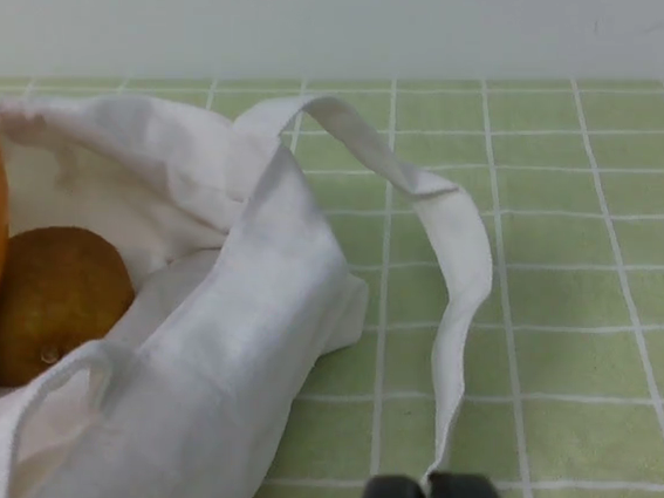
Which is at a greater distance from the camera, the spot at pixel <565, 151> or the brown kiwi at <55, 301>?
the spot at pixel <565, 151>
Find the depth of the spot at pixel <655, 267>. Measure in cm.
43 centimeters
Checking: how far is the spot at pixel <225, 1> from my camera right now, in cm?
57 centimeters
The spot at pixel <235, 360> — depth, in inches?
12 inches
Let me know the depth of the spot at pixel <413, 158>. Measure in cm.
52 centimeters
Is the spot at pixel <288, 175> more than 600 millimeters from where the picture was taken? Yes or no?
no
